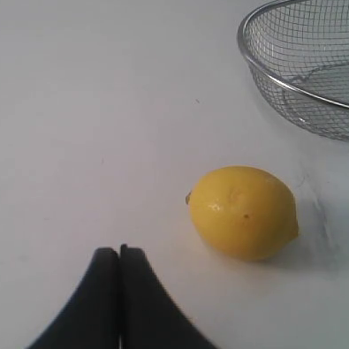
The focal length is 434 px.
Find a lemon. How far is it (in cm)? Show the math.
Location: (243, 211)
Edges: (195, 226), (295, 200)
Size in the image = sqrt((295 - 195)**2 + (226 - 200)**2) = 103 px
True size ~ 5.8 cm
Distance from the camera = focal length * true size / size in the image = 434 * 5.8 / 103 = 24.4 cm
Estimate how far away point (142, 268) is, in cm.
10.0
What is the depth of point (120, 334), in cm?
9.5
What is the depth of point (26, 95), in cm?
41.7
